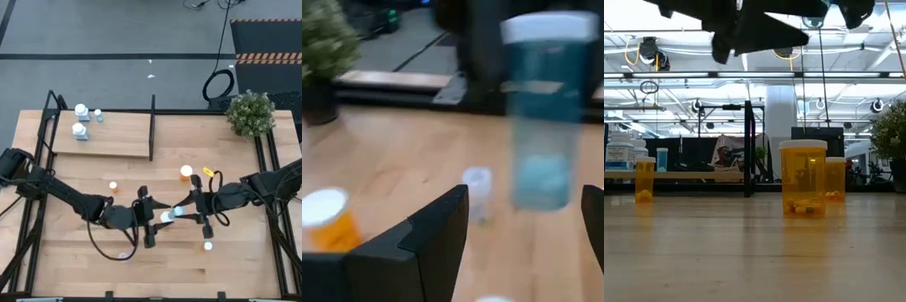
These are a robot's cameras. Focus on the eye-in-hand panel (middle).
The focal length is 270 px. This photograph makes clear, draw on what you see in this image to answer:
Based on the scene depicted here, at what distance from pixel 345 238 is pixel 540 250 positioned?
19.6cm

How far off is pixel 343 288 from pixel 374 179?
37.1cm

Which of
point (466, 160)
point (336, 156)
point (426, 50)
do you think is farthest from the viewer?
point (426, 50)

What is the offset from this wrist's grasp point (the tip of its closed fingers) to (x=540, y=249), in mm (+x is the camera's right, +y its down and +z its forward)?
(62, 83, 167)

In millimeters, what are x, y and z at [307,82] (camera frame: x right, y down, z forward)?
(-216, -104, 451)

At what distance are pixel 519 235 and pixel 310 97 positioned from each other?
1.342ft

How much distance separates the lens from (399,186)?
0.379 meters

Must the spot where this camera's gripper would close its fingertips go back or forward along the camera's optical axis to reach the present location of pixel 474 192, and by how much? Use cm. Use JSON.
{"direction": "forward", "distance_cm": 18.0}

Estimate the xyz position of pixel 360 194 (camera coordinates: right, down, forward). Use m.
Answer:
(-0.116, 0.057, 0.374)

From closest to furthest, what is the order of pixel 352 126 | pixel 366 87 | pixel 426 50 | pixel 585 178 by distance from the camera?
1. pixel 585 178
2. pixel 352 126
3. pixel 366 87
4. pixel 426 50

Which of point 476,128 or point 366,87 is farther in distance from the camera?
point 366,87

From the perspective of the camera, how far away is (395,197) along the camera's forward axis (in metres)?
0.363

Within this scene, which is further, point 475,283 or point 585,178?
point 585,178

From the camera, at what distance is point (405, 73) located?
709mm

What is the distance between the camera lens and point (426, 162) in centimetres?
41.6

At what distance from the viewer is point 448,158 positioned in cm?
41.8

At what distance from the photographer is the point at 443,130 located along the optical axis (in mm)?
486

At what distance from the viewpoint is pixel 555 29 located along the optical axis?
9.3 cm

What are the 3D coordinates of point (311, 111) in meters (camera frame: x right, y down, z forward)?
(-0.240, -0.069, 0.515)

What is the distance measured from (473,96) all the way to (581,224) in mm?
323

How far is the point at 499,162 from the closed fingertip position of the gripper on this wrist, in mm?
294

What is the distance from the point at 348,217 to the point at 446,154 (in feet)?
0.595

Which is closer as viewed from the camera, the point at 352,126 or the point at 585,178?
the point at 585,178

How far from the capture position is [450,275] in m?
0.084

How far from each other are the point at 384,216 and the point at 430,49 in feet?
11.416

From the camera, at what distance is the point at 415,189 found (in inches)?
14.60

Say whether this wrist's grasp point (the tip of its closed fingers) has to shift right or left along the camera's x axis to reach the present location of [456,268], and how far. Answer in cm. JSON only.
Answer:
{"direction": "left", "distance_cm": 2.7}
